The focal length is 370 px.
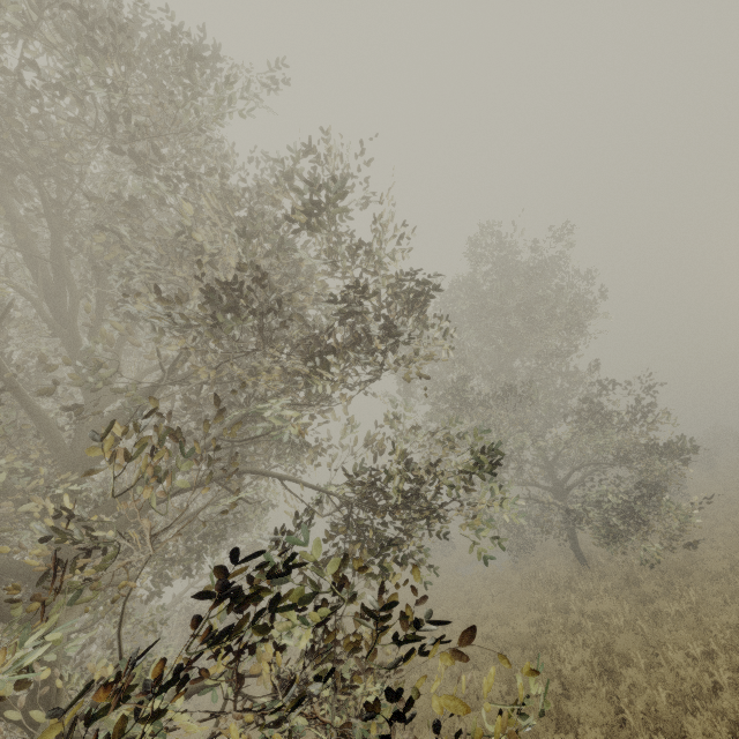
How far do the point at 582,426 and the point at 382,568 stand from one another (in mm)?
11188

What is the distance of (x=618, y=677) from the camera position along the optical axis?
848cm

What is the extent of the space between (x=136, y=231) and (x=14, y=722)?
21.4 ft

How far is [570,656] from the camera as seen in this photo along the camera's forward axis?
9172 mm

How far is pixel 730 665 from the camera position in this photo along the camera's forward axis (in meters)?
7.49

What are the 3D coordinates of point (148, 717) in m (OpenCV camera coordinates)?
(-1.32, 2.08, 2.21)

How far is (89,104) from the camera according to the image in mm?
6672

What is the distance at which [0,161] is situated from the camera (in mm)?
6191

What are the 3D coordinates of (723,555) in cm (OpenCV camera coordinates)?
(1303, 686, 1360)

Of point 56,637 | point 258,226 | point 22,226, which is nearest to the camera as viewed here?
point 56,637

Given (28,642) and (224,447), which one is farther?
(224,447)

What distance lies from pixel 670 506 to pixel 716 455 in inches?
1337

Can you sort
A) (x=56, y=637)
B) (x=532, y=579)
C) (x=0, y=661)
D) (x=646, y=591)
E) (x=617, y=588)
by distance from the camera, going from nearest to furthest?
(x=0, y=661) → (x=56, y=637) → (x=646, y=591) → (x=617, y=588) → (x=532, y=579)

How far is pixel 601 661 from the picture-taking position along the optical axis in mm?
9438

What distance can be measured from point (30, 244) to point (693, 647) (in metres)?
16.0

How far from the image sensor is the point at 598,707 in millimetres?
7305

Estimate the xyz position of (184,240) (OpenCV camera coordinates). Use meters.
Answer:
(-3.13, -2.18, 6.25)

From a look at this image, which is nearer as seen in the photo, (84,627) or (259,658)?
(259,658)

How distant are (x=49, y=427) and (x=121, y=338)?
84.7 inches

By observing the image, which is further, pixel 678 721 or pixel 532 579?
pixel 532 579

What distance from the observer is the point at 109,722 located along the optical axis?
2779mm

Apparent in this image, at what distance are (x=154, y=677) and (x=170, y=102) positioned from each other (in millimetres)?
6771

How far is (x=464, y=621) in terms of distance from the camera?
47.1 feet
